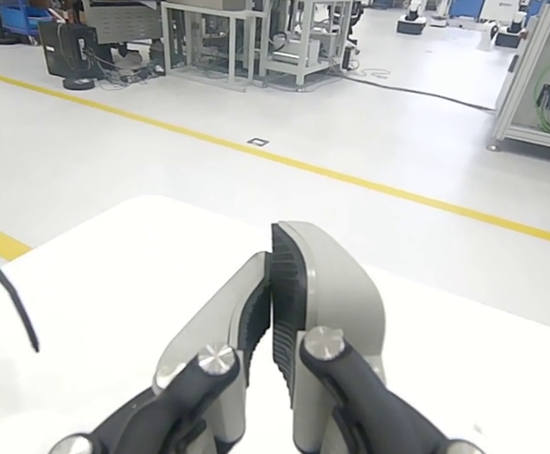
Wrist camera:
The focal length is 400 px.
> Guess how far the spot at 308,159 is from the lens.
~2.59 m.
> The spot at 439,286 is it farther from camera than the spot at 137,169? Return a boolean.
False
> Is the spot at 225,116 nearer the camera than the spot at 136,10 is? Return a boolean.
True
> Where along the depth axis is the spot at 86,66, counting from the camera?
~3.49 m.
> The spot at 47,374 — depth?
~0.35 m.
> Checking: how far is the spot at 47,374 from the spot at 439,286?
~1.55 m.
